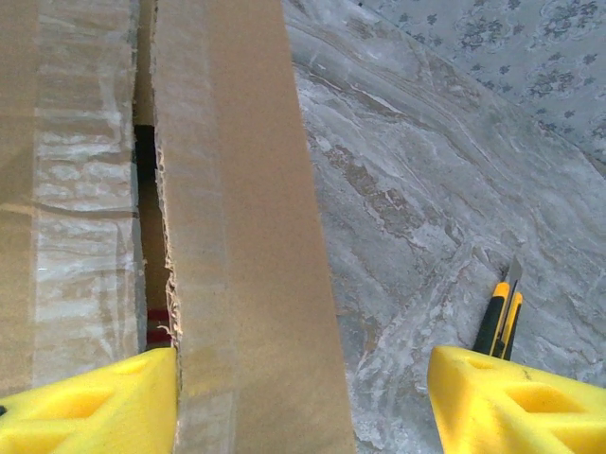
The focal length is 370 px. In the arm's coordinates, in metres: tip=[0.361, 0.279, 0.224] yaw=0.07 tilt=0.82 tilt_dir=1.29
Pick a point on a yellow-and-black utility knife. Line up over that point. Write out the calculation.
Yellow-and-black utility knife: pixel (497, 328)
Going straight down, the gripper lands at: (272, 363)
Gap right in the image ≈ 0.267 m
Gap up in the image ≈ 0.018 m
Image right, in the arm's axes = (cos(yaw), sin(yaw)) = (cos(0.07), sin(0.07)) = (0.998, 0.070)
Image up, in the arm's axes = (-sin(yaw), cos(yaw)) = (-0.070, 0.998)
Move = gap right × image right + gap up × image up = 0.267 × (0.998, 0.070) + 0.018 × (-0.070, 0.998) = (0.265, 0.037) m
Target = tip + move = (0.361, 0.279) + (0.265, 0.037) = (0.626, 0.316) m
Distance to move = √(0.265² + 0.037²) = 0.268 m
Lined up to begin with (within 0.02 m)? 0.268 ≥ 0.02, so no
